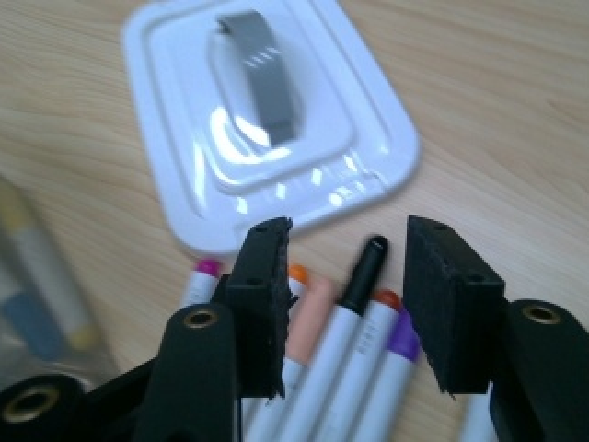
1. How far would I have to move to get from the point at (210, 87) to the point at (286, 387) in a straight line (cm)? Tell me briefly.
approx 21.1 cm
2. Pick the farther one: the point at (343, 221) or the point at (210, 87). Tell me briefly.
The point at (210, 87) is farther.
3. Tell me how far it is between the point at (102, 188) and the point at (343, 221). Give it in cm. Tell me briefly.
Roughly 16.7 cm in a straight line.
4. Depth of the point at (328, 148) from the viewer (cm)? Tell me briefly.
Roughly 25.8 cm from the viewpoint.
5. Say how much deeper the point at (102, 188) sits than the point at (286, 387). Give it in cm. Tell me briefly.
I'd say 8.0 cm.
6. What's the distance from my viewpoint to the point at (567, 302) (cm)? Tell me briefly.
Roughly 21.0 cm.
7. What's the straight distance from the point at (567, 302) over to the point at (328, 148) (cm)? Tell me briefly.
Looks like 16.4 cm.
